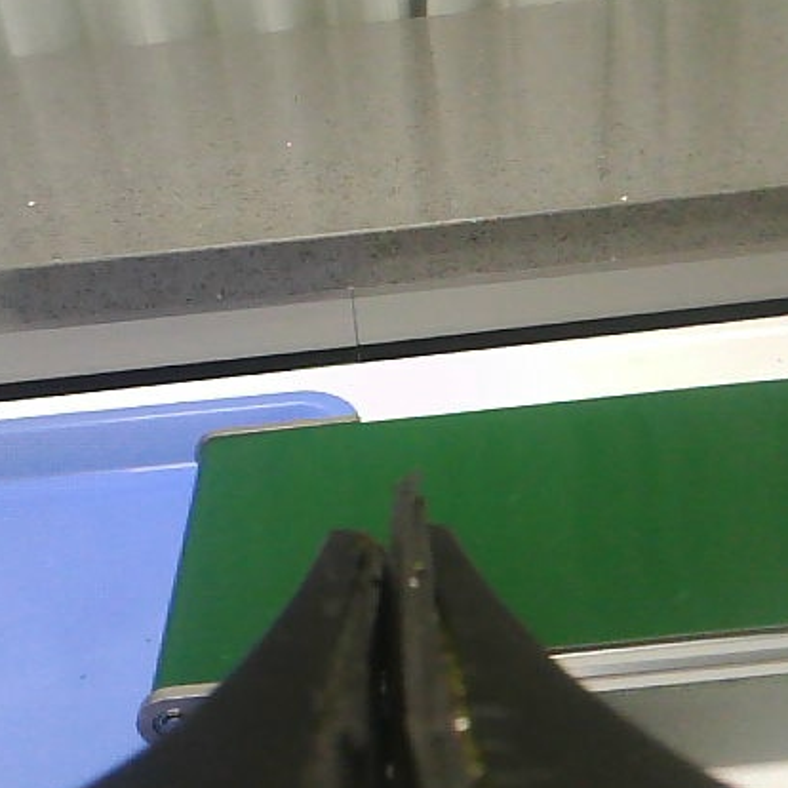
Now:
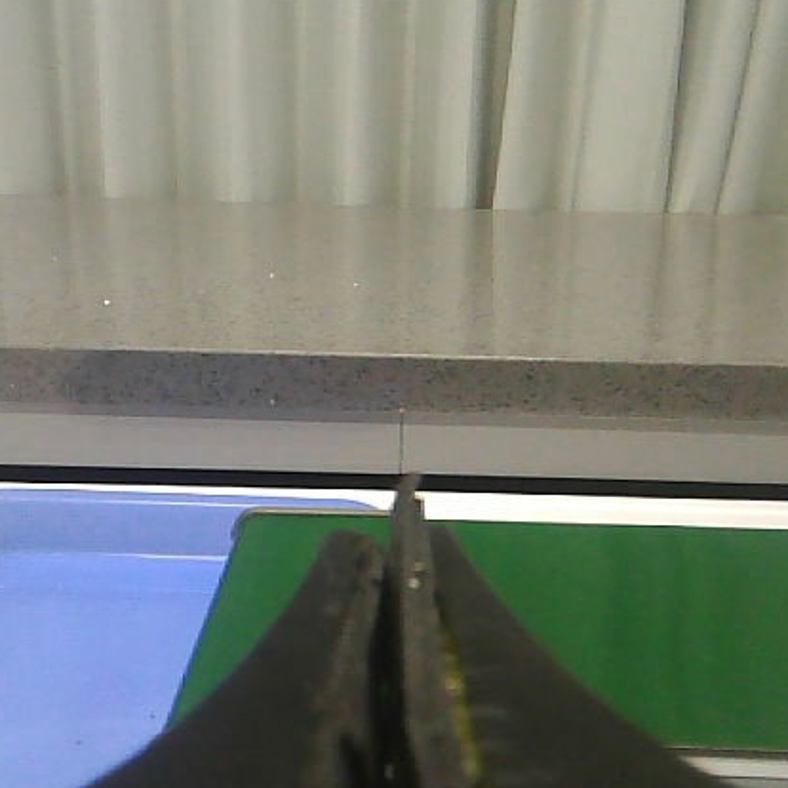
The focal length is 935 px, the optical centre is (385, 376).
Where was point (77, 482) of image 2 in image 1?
[39, 395]
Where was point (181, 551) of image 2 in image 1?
[152, 462]
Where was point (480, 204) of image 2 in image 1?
[414, 10]
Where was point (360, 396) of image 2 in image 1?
[306, 278]
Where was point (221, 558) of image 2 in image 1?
[190, 467]
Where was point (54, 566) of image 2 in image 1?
[30, 495]
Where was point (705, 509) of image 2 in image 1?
[658, 343]
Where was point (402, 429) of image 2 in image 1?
[353, 303]
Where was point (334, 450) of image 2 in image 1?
[288, 332]
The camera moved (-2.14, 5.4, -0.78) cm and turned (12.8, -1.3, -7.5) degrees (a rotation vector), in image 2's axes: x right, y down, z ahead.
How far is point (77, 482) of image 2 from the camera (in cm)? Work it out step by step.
In image 1: (39, 395)
Lens distortion: small
Without the rotation = (39, 395) rotated by (-12.8, 1.3, 7.5) degrees = (41, 561)
Shift in y = 561 − 482 = 79 px
Pixels from centre = 561 − 376 = 185 px
Depth = (focal length × move down − pixels from centre × move ahead) ÷ shift = (935 × 5.4 − 185 × (-0.78)) ÷ 79 = (5049 − (-144.3)) ÷ 79 = 5193.3 ÷ 79 = 65.7 cm
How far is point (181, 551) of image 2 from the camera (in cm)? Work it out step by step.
In image 1: (152, 462)
Lens distortion: small
Without the rotation = (152, 462) rotated by (-12.8, 1.3, 7.5) degrees = (141, 647)
Shift in y = 647 − 551 = 96 px
Pixels from centre = 647 − 376 = 271 px
Depth = (focal length × move down − pixels from centre × move ahead) ÷ shift = (935 × 5.4 − 271 × (-0.78)) ÷ 96 = (5049 − (-211.38)) ÷ 96 = 5260.38 ÷ 96 = 54.8 cm
